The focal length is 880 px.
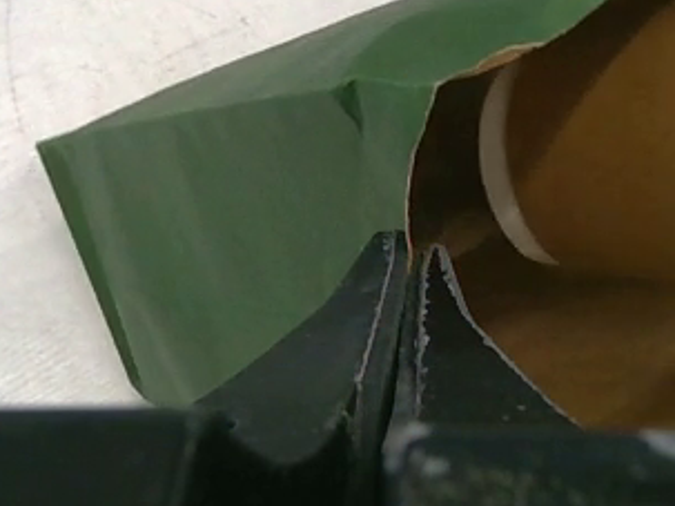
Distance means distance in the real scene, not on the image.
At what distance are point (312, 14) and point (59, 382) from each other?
0.229 m

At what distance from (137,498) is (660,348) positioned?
24.8 cm

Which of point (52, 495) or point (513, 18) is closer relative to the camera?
point (52, 495)

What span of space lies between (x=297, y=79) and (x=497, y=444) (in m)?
0.160

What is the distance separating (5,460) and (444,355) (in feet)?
0.209

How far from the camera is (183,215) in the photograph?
0.823 ft

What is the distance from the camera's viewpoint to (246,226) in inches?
8.47

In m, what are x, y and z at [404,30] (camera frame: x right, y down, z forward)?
(0.013, -0.043, 0.167)

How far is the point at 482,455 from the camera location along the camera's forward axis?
33mm

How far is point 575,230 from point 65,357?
10.38 inches

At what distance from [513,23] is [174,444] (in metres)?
0.124

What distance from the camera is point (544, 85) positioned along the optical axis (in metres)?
0.207

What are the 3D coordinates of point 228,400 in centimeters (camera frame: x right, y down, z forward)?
(-1.0, 1.3, 8.5)

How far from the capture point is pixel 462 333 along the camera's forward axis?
0.332ft

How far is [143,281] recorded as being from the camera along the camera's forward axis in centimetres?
30.9

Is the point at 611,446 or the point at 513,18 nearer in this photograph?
the point at 611,446

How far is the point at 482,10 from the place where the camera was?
6.22 inches

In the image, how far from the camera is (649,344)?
0.263m

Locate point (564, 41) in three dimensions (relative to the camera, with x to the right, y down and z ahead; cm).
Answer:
(5.4, -5.1, 20.2)

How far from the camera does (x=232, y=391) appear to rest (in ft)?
0.286
